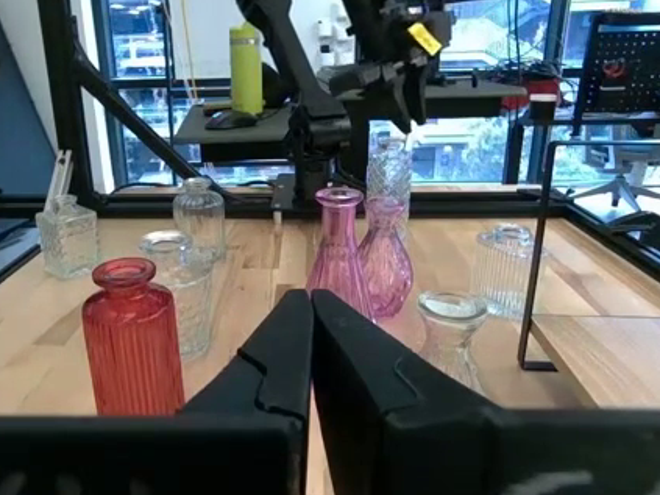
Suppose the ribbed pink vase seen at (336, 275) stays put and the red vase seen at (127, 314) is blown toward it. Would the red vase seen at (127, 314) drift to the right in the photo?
Yes.
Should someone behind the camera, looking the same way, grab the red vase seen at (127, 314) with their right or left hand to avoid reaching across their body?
Left.
